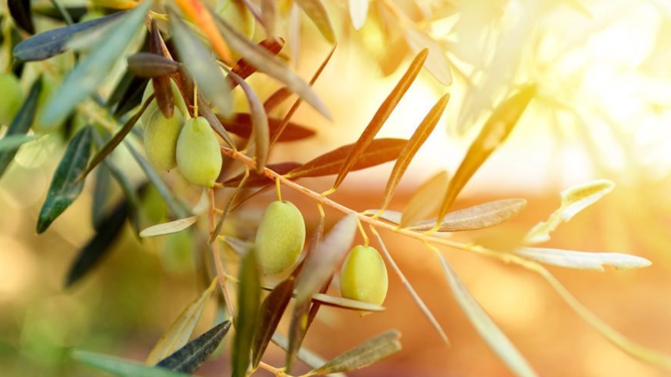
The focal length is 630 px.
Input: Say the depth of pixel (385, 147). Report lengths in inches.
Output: 9.1 in
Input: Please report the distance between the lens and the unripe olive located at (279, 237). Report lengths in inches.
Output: 8.0 in
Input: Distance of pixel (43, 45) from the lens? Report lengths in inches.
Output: 7.3 in
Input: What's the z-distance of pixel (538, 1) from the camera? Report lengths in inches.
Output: 7.3 in
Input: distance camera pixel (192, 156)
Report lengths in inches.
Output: 7.7 in
